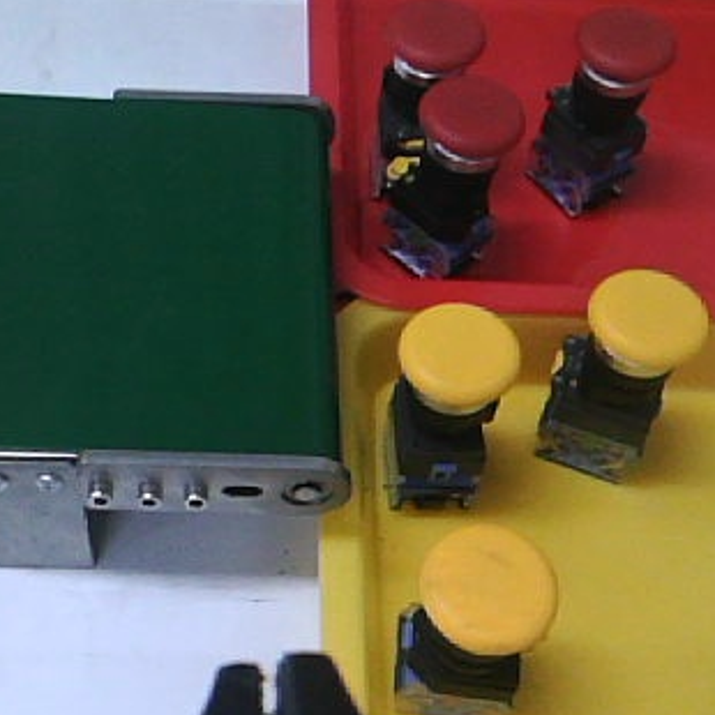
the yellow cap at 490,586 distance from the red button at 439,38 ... 22.0cm
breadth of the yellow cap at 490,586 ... 3.7cm
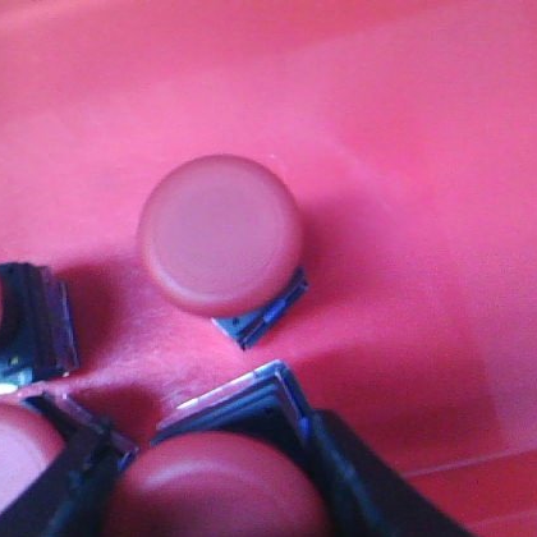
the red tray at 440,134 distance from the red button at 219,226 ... 11.7cm
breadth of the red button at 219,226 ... 3.6cm
